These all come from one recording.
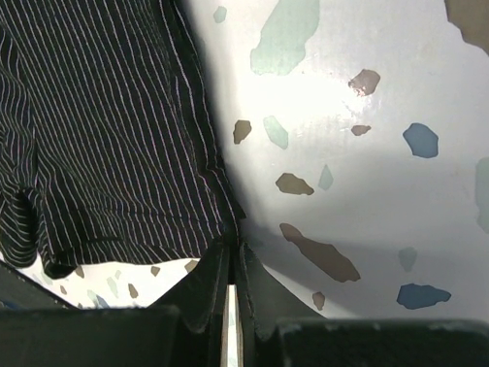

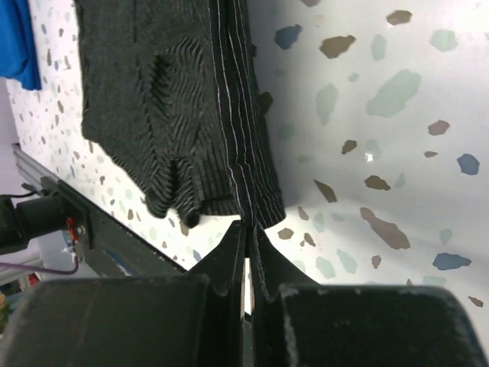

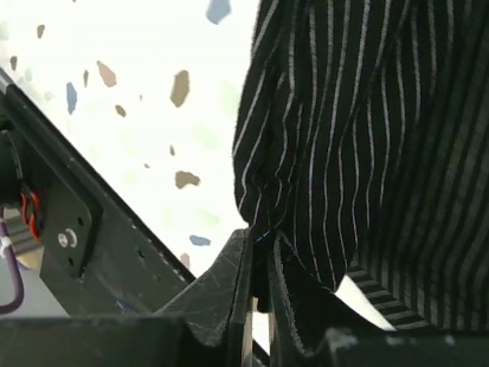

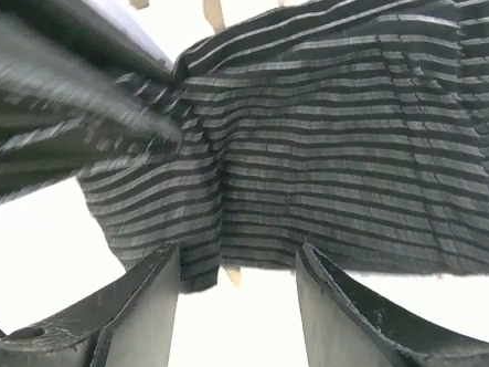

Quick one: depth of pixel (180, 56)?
The camera's distance to pixel (180, 56) comes out to 154 millimeters.
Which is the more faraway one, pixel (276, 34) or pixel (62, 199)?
Out of pixel (276, 34) and pixel (62, 199), the one further from the camera is pixel (62, 199).
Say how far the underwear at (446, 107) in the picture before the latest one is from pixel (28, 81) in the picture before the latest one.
The distance from the underwear at (446, 107) in the picture before the latest one to pixel (28, 81) in the picture before the latest one is 296 millimeters.
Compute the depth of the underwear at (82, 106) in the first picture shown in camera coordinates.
The image puts the underwear at (82, 106) in the first picture shown at a depth of 171 millimeters.
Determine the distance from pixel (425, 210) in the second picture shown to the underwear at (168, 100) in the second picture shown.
Pixel (425, 210) in the second picture shown and the underwear at (168, 100) in the second picture shown are 191 millimeters apart.
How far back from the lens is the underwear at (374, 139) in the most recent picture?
The underwear at (374, 139) in the most recent picture has a depth from the camera of 137 millimeters.
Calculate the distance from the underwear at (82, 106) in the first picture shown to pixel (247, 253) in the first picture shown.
A straight line from the underwear at (82, 106) in the first picture shown to pixel (247, 253) in the first picture shown would be 106 millimeters long.
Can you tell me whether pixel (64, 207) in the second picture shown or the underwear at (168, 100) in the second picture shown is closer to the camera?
Of the underwear at (168, 100) in the second picture shown and pixel (64, 207) in the second picture shown, the one nearer the lens is the underwear at (168, 100) in the second picture shown.
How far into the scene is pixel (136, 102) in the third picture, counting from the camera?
The depth at pixel (136, 102) in the third picture is 259 millimeters.
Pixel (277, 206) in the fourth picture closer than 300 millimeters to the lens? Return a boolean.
true
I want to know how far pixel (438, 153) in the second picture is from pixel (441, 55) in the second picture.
Going straight from pixel (438, 153) in the second picture to pixel (441, 55) in the second picture covers 43 millimeters.
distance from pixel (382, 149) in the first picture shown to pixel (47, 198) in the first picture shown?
Straight-line distance, pixel (382, 149) in the first picture shown to pixel (47, 198) in the first picture shown: 187 millimeters.
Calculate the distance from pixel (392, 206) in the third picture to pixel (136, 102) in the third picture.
The Euclidean distance from pixel (392, 206) in the third picture to pixel (136, 102) in the third picture measures 166 millimeters.
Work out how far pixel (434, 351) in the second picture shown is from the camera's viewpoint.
The z-distance from the camera to pixel (434, 351) in the second picture shown is 29 millimeters.
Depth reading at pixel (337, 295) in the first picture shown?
The z-distance from the camera to pixel (337, 295) in the first picture shown is 134 millimeters.
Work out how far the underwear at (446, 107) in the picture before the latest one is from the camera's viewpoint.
In camera coordinates, the underwear at (446, 107) in the picture before the latest one has a depth of 125 millimeters.
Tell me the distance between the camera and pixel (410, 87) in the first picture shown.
The distance between the lens and pixel (410, 87) in the first picture shown is 95 millimeters.
